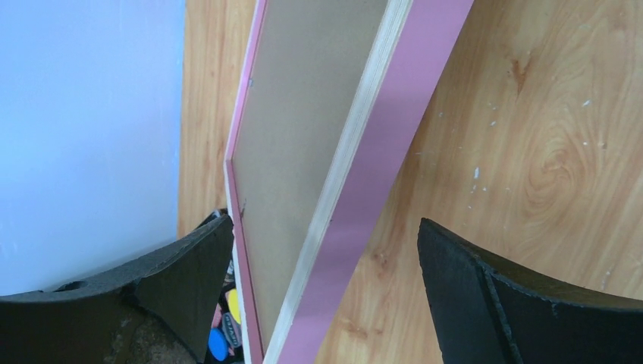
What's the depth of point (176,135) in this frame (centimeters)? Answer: 57.3 cm
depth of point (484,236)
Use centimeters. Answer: 25.0 cm
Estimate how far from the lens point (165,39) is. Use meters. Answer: 0.515 m
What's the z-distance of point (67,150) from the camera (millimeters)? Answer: 467 mm
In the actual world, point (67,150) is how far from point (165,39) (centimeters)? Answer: 22.2 cm
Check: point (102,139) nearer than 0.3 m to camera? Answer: no
